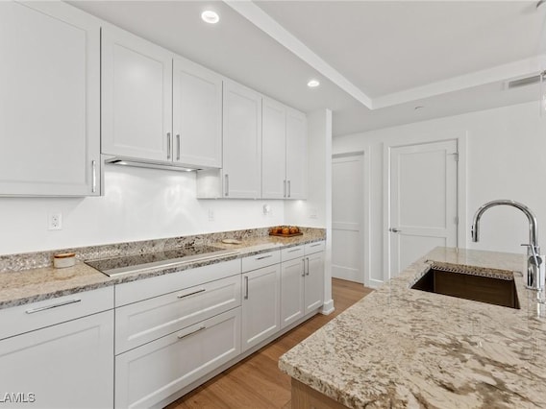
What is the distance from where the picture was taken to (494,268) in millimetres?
1435

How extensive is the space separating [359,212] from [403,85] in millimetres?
2031

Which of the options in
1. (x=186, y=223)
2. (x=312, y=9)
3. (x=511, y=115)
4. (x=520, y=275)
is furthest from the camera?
(x=511, y=115)

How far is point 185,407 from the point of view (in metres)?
1.72

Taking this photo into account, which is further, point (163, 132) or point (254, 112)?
point (254, 112)

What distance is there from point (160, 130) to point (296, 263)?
1728 millimetres

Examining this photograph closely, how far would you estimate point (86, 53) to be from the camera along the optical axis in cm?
162

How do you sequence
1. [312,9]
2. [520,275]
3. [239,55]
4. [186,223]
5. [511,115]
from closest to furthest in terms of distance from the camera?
[520,275], [312,9], [239,55], [186,223], [511,115]

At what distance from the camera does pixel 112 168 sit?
79.2 inches

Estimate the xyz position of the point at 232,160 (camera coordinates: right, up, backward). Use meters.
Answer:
(-0.38, 0.41, -2.50)

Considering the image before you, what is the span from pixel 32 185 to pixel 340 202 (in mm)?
3915

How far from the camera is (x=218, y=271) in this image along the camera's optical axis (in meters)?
1.95

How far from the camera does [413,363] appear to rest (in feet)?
2.02

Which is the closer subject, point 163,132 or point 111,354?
point 111,354

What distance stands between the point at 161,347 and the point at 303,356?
1.34 meters

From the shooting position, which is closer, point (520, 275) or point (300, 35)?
point (520, 275)

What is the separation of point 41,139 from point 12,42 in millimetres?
490

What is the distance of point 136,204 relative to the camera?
2137 millimetres

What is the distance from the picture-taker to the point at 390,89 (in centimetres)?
293

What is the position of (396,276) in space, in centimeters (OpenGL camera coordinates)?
(61, -36, -132)

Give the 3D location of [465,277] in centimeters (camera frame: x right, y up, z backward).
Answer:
(111, -42, -153)

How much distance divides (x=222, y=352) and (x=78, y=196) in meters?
1.45

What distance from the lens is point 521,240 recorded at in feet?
9.72
